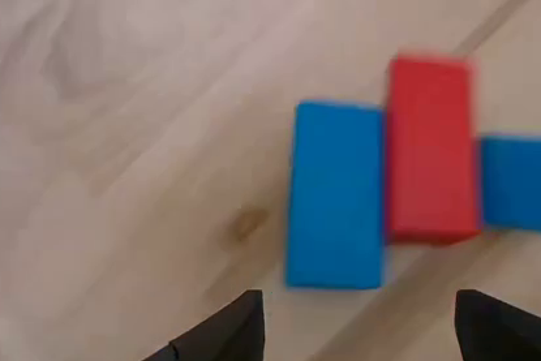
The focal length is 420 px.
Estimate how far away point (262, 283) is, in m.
0.151
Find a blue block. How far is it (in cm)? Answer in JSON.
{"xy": [335, 210], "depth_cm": 12.5}
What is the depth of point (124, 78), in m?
0.128
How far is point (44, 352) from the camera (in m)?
0.147
